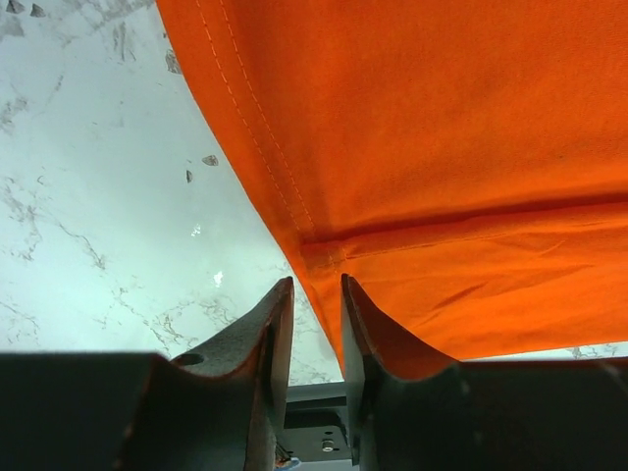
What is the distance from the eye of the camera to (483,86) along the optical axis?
4.53 inches

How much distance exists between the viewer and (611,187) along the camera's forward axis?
0.460 feet

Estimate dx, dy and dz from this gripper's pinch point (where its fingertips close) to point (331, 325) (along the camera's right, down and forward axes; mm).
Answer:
(8, 27, 51)

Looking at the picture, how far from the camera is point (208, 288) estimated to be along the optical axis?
0.617 feet

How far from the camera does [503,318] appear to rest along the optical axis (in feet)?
0.650

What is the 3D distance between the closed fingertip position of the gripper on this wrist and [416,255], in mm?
45

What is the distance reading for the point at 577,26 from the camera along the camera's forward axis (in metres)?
0.104

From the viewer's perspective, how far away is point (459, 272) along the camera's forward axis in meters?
0.171

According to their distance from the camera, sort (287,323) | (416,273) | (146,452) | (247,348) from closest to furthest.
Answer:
(146,452), (247,348), (287,323), (416,273)

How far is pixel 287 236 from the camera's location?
0.156m

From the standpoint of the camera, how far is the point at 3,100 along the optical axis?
0.395 feet

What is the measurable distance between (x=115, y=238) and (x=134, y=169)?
4.1 cm

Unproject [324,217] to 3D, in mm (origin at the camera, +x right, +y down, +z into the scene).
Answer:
(2, -8, 151)

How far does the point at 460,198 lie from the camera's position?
0.474 feet

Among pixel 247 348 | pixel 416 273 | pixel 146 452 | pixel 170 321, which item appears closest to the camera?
pixel 146 452

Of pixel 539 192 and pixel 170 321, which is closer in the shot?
pixel 539 192

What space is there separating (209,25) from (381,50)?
0.047 metres

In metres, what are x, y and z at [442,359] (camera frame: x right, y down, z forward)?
(0.023, 0.024, 0.074)

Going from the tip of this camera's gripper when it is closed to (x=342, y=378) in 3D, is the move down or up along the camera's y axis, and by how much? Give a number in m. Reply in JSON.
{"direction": "down", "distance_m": 0.076}

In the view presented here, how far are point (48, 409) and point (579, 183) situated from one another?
0.163m

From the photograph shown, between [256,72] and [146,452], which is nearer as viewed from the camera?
[146,452]

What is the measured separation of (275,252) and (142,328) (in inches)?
3.94

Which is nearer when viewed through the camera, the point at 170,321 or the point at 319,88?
the point at 319,88

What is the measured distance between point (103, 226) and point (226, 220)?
5.2 cm

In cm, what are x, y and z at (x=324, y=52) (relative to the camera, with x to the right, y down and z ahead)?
(0.1, -5.2, 10.7)

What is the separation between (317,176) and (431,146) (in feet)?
0.131

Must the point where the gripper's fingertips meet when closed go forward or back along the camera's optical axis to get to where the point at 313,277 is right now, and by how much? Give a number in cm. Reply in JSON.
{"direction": "forward", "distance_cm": 2.2}
